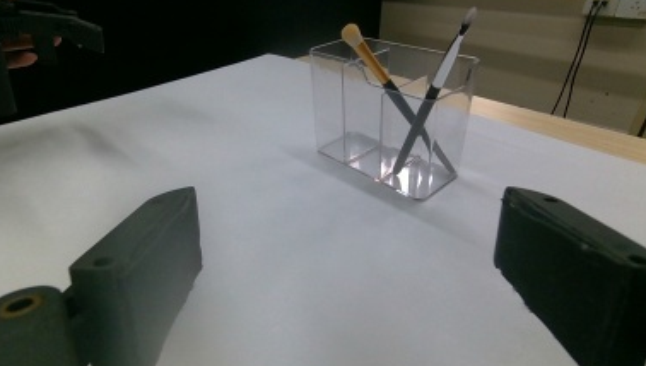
In terms of distance from the camera, by what margin does the wall socket at <629, 4> exceed the surface at <624, 192> in inches? A rough figure will do.
Answer:
31
Less than 20 inches from the camera: is that where the surface at <64, 276> is?
Answer:
yes
Tell me how far into the scene the surface at <149, 214> sits, measured from the camera. [inches] A rough figure will do.
Answer:
3
How far off is the surface at <306, 265> from whoever took this picture in inches? A rough figure will do.
Answer:
10
how far away is the surface at <400, 306> from the camera in this shot
[inches] A rough figure will do.
Answer:
8
which of the surface at <576, 195> and the surface at <547, 5> does the camera see from farther away
Answer:
surface at <547, 5>
